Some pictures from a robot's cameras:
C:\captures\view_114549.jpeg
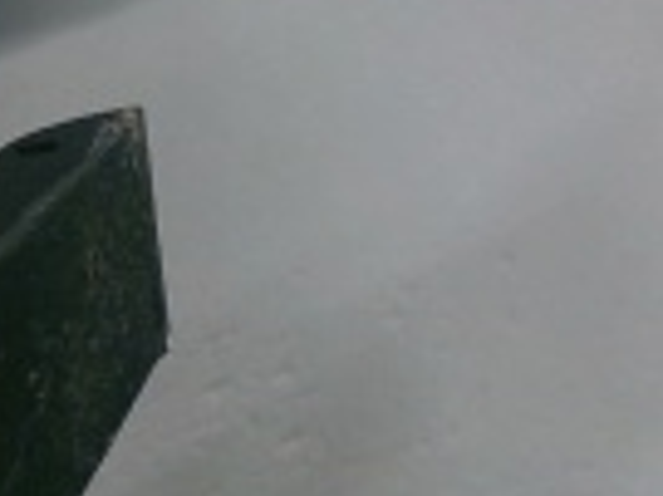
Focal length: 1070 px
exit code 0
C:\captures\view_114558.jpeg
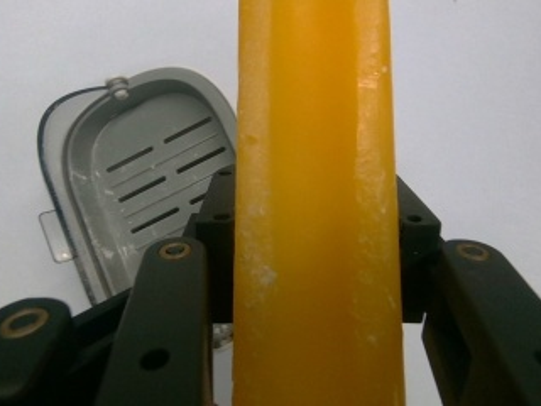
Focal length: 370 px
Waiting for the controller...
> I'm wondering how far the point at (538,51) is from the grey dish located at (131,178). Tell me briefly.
Roughly 284 millimeters.
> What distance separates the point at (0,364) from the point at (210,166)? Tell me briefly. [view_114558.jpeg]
About 129 millimeters, straight-line.
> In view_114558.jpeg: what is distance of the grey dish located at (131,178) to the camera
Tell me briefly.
The depth is 176 millimeters.
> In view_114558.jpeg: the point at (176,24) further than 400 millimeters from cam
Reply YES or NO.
NO
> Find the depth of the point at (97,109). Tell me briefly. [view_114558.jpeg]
That's 168 millimeters.
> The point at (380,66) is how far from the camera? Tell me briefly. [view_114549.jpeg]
The point at (380,66) sits about 173 millimeters away.
